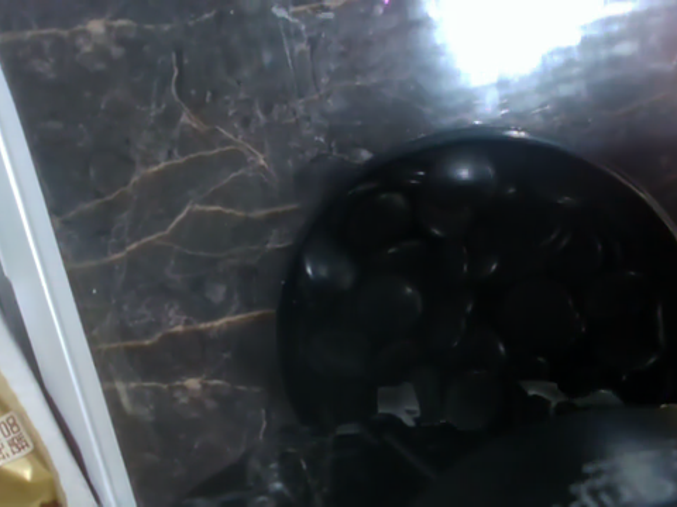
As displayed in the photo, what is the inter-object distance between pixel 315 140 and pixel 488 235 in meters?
0.082

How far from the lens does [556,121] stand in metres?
0.226

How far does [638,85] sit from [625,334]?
88 millimetres

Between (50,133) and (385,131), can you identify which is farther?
(50,133)

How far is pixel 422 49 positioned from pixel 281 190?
0.074 meters

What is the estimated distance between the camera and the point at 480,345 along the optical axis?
204 millimetres

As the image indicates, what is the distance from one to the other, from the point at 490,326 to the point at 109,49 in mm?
175

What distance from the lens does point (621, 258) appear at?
0.187m

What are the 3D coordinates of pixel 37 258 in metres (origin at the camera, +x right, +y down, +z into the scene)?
(-0.127, 0.002, 0.273)

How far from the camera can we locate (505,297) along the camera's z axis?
0.656 ft

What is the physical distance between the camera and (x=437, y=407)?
0.684 feet

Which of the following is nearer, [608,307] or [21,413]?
[608,307]

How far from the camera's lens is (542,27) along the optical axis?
220 mm

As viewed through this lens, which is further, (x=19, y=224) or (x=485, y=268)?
(x=19, y=224)

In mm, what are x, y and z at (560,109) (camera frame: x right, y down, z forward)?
(79, -51, 225)

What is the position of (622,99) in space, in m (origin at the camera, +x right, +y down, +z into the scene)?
(0.099, -0.054, 0.221)

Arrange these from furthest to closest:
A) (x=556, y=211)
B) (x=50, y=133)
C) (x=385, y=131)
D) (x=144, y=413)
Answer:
(x=144, y=413) → (x=50, y=133) → (x=385, y=131) → (x=556, y=211)

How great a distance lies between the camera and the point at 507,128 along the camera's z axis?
230mm

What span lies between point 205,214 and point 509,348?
0.129 metres

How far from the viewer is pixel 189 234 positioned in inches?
10.19

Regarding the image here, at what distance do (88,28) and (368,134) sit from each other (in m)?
0.114

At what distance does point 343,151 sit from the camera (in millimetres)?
241

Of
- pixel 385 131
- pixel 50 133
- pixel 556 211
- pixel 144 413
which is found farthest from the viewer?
pixel 144 413
